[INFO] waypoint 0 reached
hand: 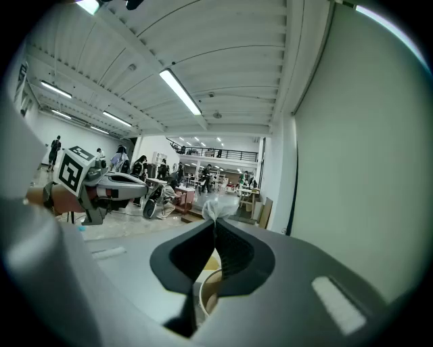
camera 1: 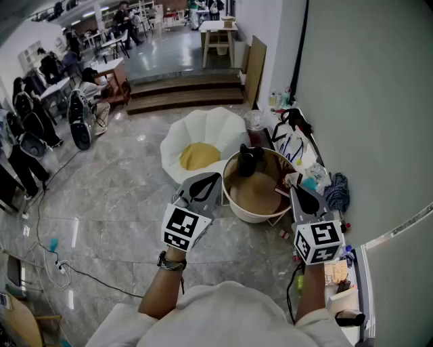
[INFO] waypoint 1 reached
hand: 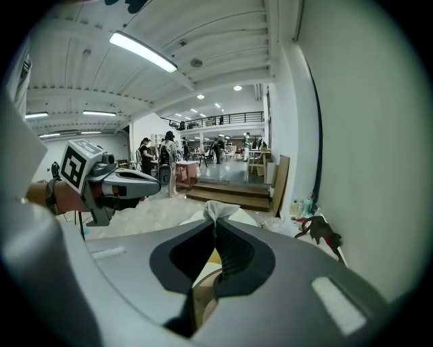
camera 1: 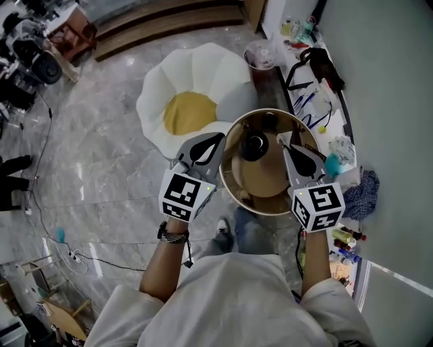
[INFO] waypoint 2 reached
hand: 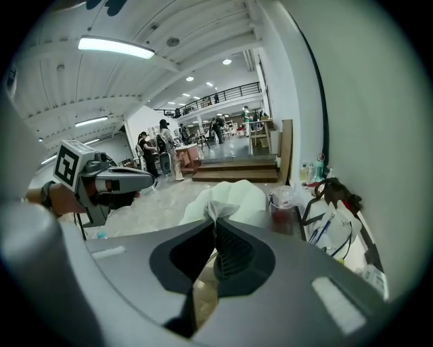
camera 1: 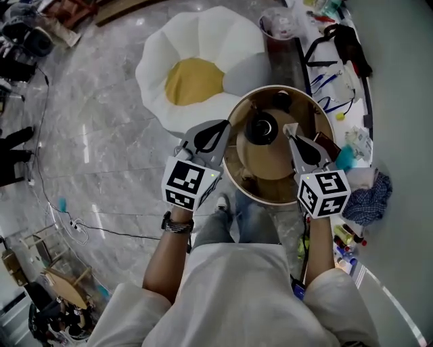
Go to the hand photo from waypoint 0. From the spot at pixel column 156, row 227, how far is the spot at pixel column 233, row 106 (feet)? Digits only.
10.2

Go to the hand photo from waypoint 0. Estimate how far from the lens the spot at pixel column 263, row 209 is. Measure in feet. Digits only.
7.3

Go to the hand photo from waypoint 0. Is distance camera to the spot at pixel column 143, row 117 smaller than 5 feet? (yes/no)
No.

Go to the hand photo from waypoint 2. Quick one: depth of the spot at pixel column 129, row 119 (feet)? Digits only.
11.5

